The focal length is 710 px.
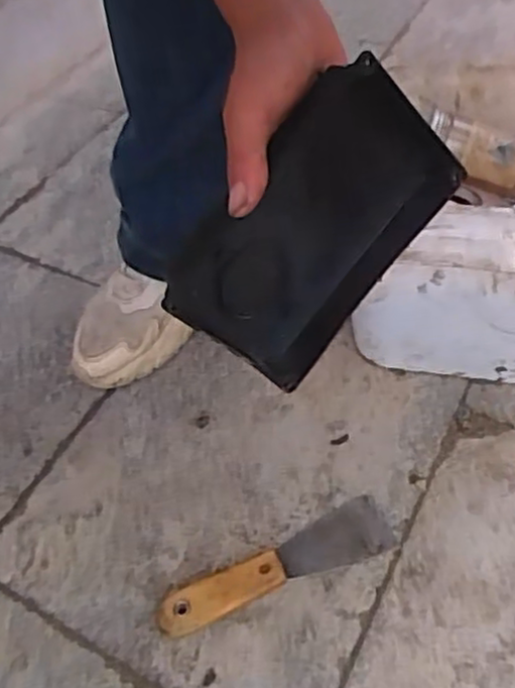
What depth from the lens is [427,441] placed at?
606mm

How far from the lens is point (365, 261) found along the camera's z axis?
40.1 cm

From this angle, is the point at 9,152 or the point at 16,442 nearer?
the point at 16,442

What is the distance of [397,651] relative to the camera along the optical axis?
20.11 inches

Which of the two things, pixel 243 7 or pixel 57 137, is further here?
pixel 57 137

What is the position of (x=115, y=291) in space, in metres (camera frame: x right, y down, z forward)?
(-0.137, -0.052, 0.684)

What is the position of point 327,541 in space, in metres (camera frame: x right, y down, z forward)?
(0.053, 0.149, 0.565)

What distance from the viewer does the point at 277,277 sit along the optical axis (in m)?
0.389

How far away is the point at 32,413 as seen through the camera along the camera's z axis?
0.692 m

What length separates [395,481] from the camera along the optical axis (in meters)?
0.589

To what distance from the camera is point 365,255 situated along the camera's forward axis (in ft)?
1.314

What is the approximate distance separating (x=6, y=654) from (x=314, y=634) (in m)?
0.230

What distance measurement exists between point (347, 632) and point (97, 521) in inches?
8.71

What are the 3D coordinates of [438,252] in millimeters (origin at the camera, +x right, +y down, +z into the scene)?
(130, -66, 506)

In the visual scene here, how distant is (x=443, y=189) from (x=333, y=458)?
292mm

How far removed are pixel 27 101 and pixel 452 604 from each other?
0.885 metres

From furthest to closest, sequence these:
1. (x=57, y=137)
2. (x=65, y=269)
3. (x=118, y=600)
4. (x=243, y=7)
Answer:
(x=57, y=137), (x=65, y=269), (x=118, y=600), (x=243, y=7)

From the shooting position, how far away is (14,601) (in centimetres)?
57.8

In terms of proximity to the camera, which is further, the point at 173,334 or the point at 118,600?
the point at 173,334

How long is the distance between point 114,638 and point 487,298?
0.377m

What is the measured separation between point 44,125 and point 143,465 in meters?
0.587

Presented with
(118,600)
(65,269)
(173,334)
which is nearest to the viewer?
(118,600)

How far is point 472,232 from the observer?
0.495 meters
